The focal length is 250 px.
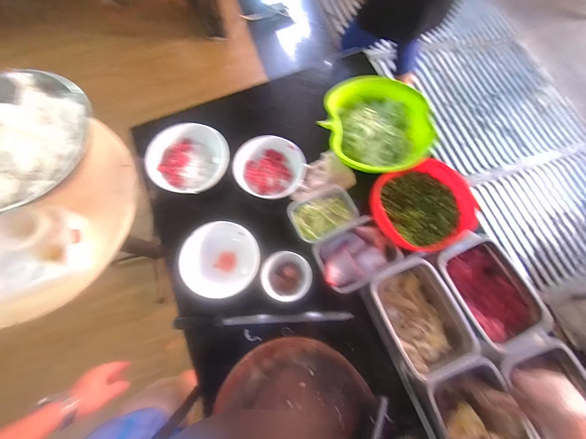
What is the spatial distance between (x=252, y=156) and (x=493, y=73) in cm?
193.9

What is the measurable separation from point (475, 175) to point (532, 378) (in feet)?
4.205

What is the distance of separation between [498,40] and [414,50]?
110.7 cm

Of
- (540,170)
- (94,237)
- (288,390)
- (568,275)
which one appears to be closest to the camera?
(288,390)

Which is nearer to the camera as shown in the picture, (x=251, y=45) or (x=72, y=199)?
(x=72, y=199)

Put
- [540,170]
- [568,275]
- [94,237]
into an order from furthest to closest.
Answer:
[540,170]
[568,275]
[94,237]

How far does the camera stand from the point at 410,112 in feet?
2.111

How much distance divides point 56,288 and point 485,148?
199.1 centimetres

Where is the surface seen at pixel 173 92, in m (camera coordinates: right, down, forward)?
(-0.841, -0.890, 1.742)

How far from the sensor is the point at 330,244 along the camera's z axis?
1.935 ft

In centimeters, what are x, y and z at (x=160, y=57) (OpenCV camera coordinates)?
(-89.8, -110.1, 168.4)

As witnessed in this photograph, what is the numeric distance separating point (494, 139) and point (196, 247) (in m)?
1.810

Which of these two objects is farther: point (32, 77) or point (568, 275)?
point (568, 275)

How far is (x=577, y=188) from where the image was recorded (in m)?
1.436

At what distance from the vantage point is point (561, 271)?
4.319 ft

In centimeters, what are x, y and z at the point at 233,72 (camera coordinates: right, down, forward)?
(-40.7, -101.5, 170.6)

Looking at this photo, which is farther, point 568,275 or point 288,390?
point 568,275

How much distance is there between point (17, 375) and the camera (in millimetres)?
1118

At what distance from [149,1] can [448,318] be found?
2.449 m

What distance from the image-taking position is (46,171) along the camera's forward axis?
53.8cm

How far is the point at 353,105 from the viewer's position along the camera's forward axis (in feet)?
2.166

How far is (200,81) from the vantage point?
5.764ft

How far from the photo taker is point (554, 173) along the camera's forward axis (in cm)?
147.4
